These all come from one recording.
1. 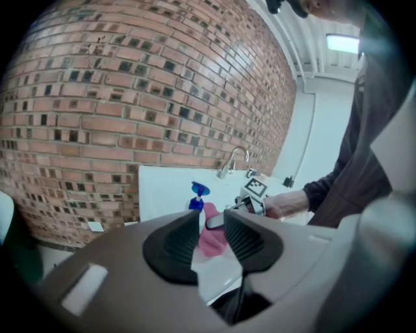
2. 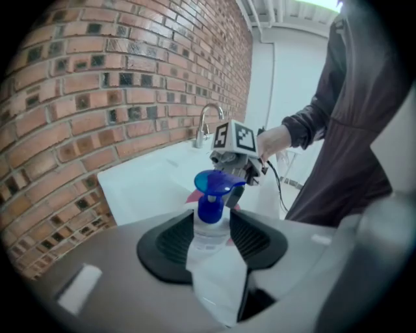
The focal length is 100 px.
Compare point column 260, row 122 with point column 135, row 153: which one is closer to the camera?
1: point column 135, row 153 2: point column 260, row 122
1
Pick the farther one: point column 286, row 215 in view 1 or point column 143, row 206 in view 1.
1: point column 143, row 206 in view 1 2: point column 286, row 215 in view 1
1
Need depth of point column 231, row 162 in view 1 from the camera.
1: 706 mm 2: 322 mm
1
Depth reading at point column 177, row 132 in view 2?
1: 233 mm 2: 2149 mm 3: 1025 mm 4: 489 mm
4
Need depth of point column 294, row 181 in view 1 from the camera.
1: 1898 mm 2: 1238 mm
2
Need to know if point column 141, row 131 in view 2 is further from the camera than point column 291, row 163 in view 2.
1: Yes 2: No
2
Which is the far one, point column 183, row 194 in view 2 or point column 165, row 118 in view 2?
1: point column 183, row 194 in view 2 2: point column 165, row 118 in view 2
2
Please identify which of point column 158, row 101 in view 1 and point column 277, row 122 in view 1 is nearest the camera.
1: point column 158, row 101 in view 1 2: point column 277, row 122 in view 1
1
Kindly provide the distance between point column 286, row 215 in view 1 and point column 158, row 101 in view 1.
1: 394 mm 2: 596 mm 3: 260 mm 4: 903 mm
2
